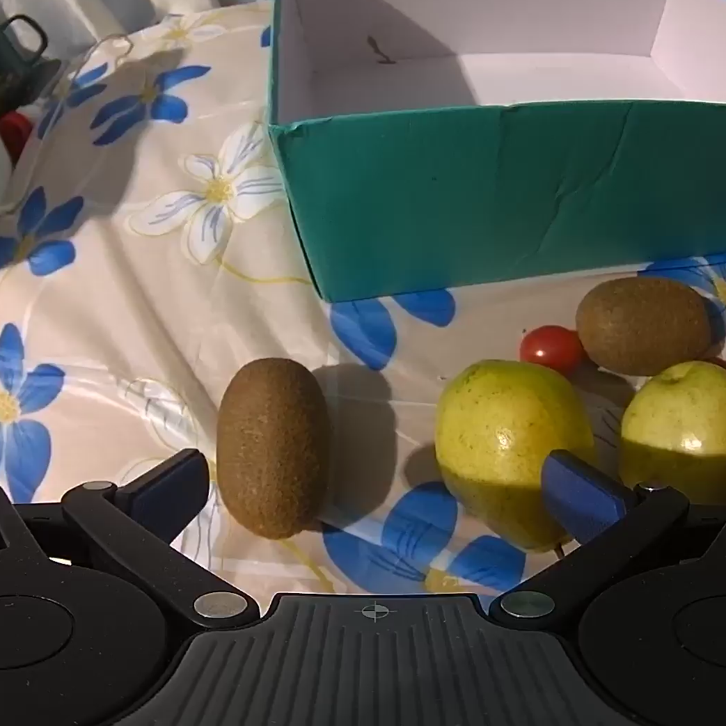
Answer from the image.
If a level laser beam moves upward across the image from its bottom, which of the kiwi or the dark green mug does it cross first?

the kiwi

Suppose the dark green mug stays put and the kiwi is blown toward it. Would the kiwi drift to the right in the photo?

no

Say someone nudges the yellow-green pear straight toward the middle of the picture. Would it slide right or left?

left

If this photo is mirrored horizontally, which side of the yellow-green pear will the kiwi be on, right or left?

right

If pixel size alone were used to judge real size, would that method underestimate or overestimate the yellow-green pear relative to the dark green mug?

overestimate

Assuming grippers parked at each side edge of the image and the closer one picks things up, will the right gripper pick up the dark green mug?

no

